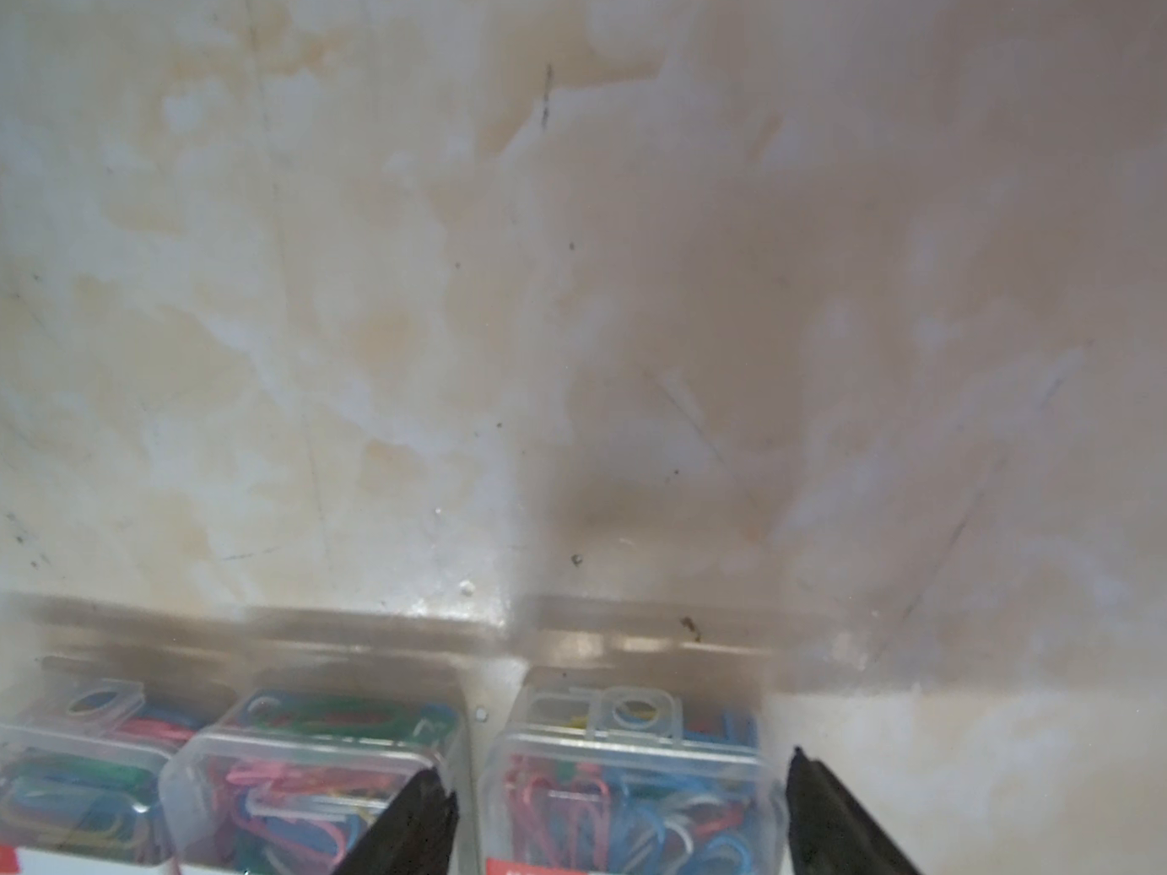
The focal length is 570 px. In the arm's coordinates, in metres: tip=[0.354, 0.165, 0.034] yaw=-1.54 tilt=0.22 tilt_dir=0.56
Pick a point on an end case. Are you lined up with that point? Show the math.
End case: at (633, 829)
Spot straight below the gripper: (622, 790)
Gap right in the image ≈ 0.002 m
Gap up in the image ≈ -0.006 m
Image right, in the arm's axes = (cos(yaw), sin(yaw)) = (cos(-1.54), sin(-1.54)) = (0.031, -1.000)
Image up, in the arm's axes = (-sin(yaw), cos(yaw)) = (1.000, 0.031)
Move = gap right × image right + gap up × image up = 0.002 × (0.031, -1.000) + (-0.006) × (1.000, 0.031) = (-0.006, -0.002) m
Target = tip + move = (0.354, 0.165) + (-0.006, -0.002) = (0.348, 0.163) m
Distance to move = √((-0.006)² + (-0.002)²) = 0.006 m
Lined up (within 0.02 m)? 0.006 < 0.02, so yes
